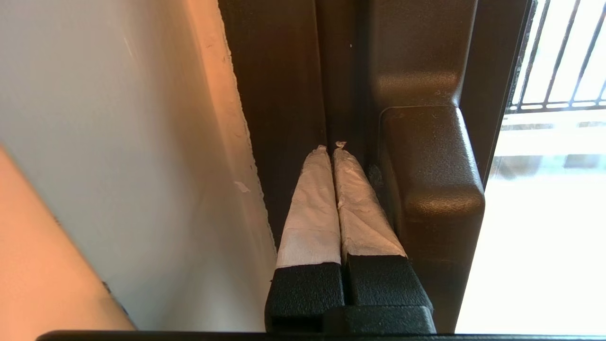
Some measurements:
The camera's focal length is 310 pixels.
For the point at (552, 207) versus the point at (581, 323), the deeper object is the point at (552, 207).
As far as I can tell, the point at (554, 318) is 3.5ft from the camera.
The point at (505, 261) and the point at (553, 206) are 1.5ft apart.
Comparing how far the point at (505, 261) and the point at (579, 315) are from the camera, the farther is the point at (505, 261).
In camera coordinates, the point at (557, 177) has a depth of 5.1ft.
The point at (553, 206) lies at roughly 4.9ft from the camera.
